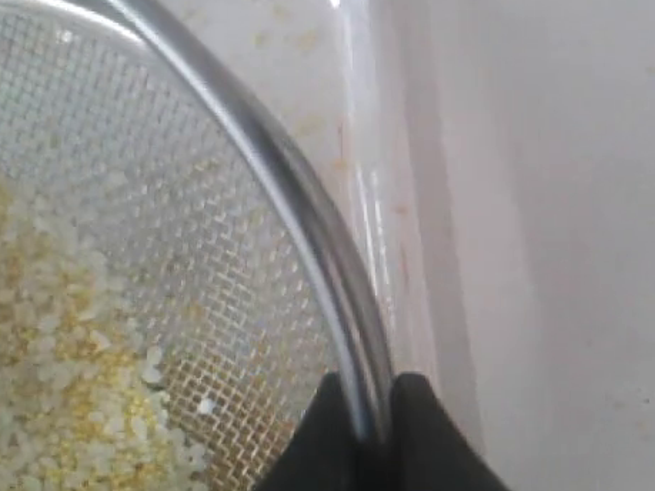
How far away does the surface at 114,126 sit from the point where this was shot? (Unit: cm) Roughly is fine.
14 centimetres
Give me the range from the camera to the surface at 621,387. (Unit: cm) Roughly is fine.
17 centimetres
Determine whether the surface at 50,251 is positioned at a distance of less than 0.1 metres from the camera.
no
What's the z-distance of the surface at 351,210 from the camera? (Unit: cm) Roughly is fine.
18 centimetres
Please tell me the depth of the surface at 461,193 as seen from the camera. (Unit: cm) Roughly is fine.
18 centimetres
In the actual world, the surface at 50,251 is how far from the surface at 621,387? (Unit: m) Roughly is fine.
0.14 metres
